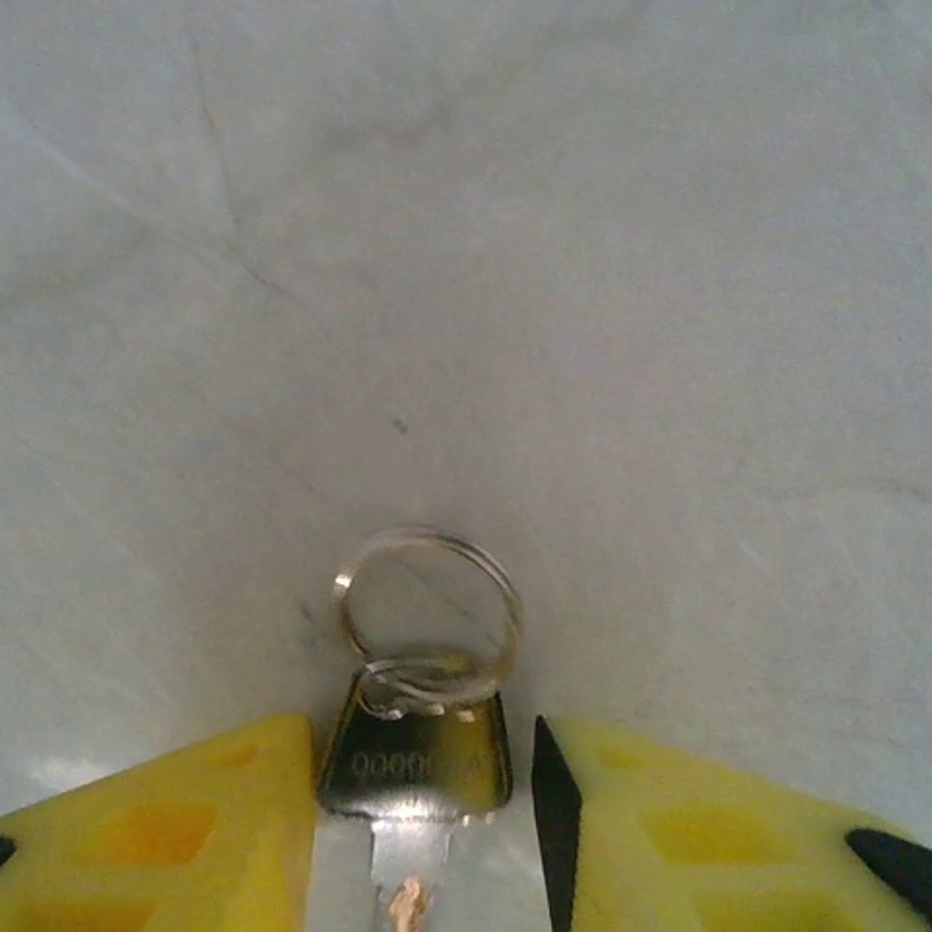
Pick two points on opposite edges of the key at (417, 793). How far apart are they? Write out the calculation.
Actual size ~ 2.2 cm
Edge pixels: (323, 805), (510, 782)
Size in the image = sqrt((510 - 323)**2 + (805 - 782)**2) = 188 px
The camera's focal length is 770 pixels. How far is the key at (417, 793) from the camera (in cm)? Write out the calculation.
Depth = focal length * actual size / size in the image = 770 * 2.2 / 188 = 9.0 cm
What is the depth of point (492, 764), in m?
0.088
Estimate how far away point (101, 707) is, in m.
0.092
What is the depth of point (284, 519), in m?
0.088
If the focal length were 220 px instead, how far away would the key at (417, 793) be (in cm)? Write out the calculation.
Depth = focal length * actual size / size in the image = 220 * 2.2 / 188 = 2.6 cm
